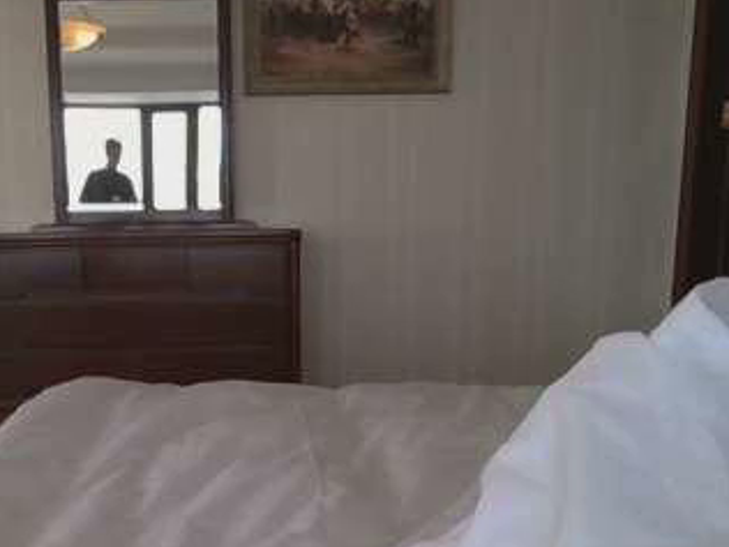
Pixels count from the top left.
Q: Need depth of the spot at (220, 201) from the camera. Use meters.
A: Approximately 3.619 m.
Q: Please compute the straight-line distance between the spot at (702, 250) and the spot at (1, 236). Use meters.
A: Approximately 2.669 m.
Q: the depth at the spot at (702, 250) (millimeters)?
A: 3786 mm.
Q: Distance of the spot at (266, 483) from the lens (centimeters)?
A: Depth: 107.3 cm.
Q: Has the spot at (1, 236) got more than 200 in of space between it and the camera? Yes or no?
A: No
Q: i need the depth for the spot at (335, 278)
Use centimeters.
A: About 375.5 cm from the camera.
